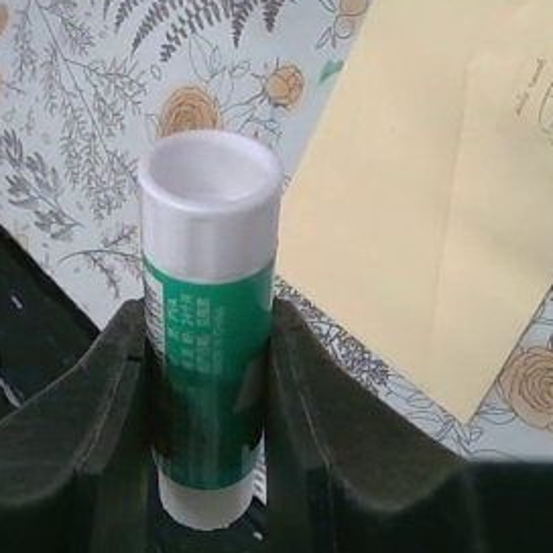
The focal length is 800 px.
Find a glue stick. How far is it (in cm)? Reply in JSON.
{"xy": [208, 183], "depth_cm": 10.4}
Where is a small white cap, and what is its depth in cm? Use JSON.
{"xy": [200, 509], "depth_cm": 13.6}
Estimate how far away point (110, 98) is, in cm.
40.3
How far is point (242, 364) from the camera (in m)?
0.12
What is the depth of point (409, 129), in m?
0.29
